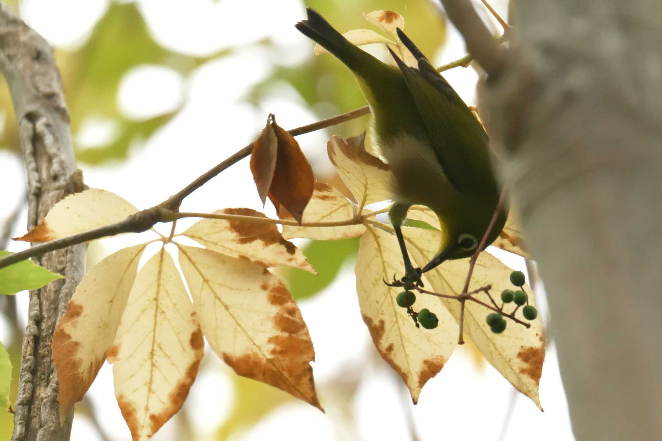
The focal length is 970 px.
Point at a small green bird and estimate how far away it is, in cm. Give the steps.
Position in the image: (423, 145)
Edge pixels: (310, 8), (486, 244)
Size in pixels = √((486 - 310)² + (244 - 8)²) = 294 px
True size ≈ 11.4 cm
Depth = focal length · true size / size in pixels = 970 · 11.4 / 294 = 37.6 cm
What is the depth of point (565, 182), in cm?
15.2
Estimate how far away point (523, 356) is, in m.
0.268
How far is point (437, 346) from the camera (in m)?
0.270
